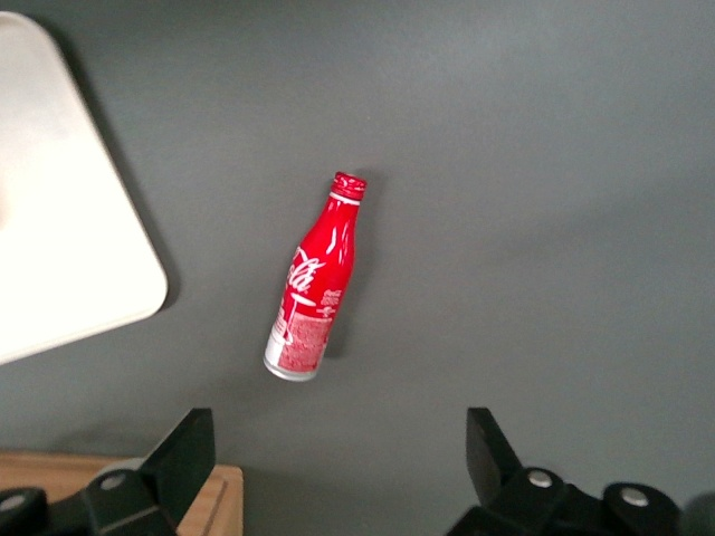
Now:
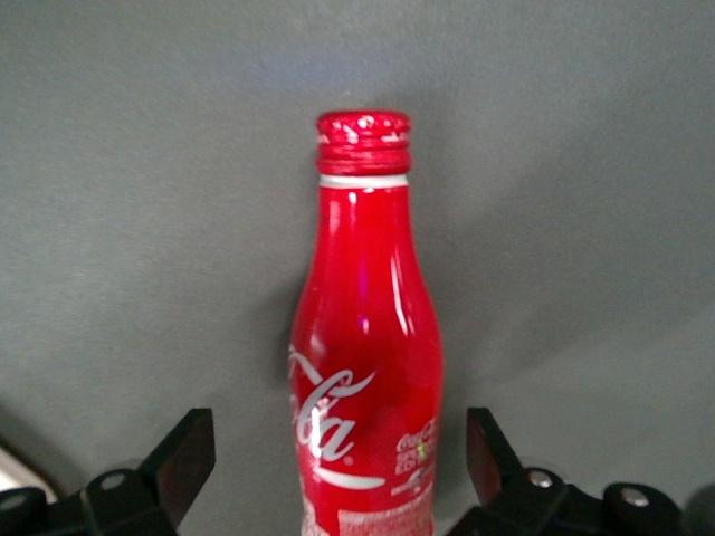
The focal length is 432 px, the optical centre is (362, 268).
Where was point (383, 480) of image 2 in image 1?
[315, 304]
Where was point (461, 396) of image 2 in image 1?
[356, 293]
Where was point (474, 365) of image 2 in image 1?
[366, 284]
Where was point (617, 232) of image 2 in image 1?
[437, 249]
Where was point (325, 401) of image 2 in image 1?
[305, 268]
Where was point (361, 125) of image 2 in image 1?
[349, 181]
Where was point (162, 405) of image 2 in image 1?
[235, 256]
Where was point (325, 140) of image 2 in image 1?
[336, 181]
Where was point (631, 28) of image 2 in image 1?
[460, 175]
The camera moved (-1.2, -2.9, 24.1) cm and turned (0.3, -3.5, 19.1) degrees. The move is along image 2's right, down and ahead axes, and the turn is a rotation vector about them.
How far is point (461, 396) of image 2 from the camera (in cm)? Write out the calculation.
Same point in image 1: (356, 293)
Lens distortion: small
With the camera's turn undone = (356, 293) rotated by (-0.3, 3.5, -19.1) degrees = (391, 291)
Parallax in y = 291 - 396 = -105 px
Pixels from centre = 291 - 268 = 23 px
Depth = (focal length * move down - pixels from centre * move ahead) / parallax = (432 * (-2.9) - 23 * 24.1) / (-105) = (-1252.8 - 554.3) / (-105) = -1807.1 / (-105) = 17.2 cm
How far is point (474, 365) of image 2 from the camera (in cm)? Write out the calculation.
Same point in image 1: (366, 284)
Lens distortion: small
With the camera's turn undone = (366, 284) rotated by (-0.3, 3.5, -19.1) degrees = (397, 280)
Parallax in y = 280 - 365 = -85 px
Pixels from centre = 280 - 268 = 12 px
Depth = (focal length * move down - pixels from centre * move ahead) / parallax = (432 * (-2.9) - 12 * 24.1) / (-85) = (-1252.8 - 289.2) / (-85) = -1542 / (-85) = 18.1 cm
